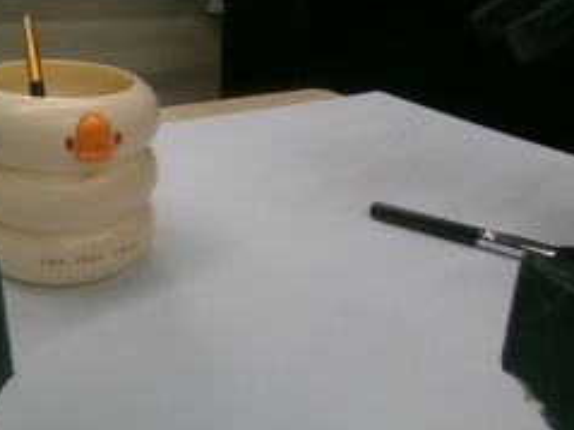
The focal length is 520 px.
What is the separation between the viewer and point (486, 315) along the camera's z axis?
305 millimetres

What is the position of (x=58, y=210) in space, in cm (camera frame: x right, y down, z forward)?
(-10.8, -0.3, 23.3)

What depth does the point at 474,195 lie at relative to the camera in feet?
1.509

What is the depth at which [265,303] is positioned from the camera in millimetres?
278

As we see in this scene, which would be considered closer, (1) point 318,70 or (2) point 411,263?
(2) point 411,263

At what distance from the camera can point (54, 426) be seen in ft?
0.606

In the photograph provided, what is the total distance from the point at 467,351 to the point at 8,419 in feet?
0.704

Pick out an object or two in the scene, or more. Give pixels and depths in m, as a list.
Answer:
- orange-handled stick (32, 56): 0.266 m
- black makeup brush (464, 231): 0.376 m
- cream ringed holder (56, 178): 0.229 m

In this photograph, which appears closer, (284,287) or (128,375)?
(128,375)

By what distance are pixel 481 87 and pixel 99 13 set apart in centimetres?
109.0

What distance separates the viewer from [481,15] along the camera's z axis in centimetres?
39.7

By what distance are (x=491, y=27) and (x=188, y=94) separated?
64.86 inches

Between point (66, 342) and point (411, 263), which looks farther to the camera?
point (411, 263)

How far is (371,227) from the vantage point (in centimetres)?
38.0

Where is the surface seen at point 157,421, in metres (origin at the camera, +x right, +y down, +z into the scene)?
(-0.051, 0.082, 0.197)

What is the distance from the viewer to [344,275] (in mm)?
318

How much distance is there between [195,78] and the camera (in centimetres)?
192.2

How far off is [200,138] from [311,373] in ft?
1.007
